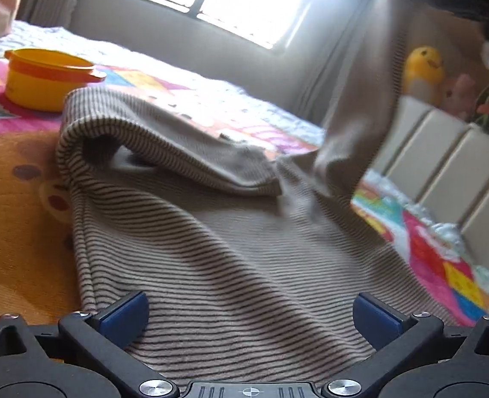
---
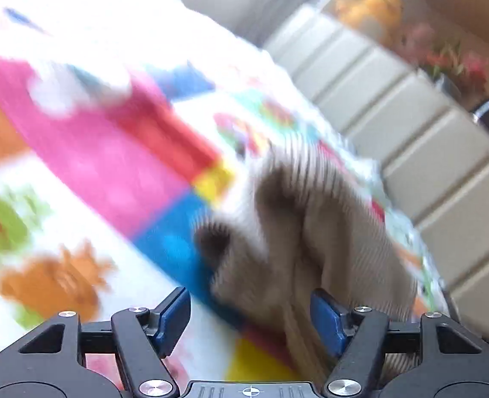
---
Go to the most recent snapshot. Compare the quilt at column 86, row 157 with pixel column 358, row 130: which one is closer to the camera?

the quilt at column 86, row 157

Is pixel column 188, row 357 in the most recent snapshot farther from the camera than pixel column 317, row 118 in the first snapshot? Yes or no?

no

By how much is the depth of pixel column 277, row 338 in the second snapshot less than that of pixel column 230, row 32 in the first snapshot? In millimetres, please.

1716 millimeters

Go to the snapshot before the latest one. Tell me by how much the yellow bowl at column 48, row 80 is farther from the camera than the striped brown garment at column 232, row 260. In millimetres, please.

around 101 millimeters

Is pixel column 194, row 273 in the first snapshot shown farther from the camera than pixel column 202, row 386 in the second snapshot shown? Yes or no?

yes

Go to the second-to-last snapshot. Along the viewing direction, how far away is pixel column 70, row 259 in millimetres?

around 152 millimeters

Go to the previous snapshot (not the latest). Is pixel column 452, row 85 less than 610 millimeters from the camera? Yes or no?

no

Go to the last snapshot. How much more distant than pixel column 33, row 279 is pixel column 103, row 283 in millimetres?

around 26 millimeters

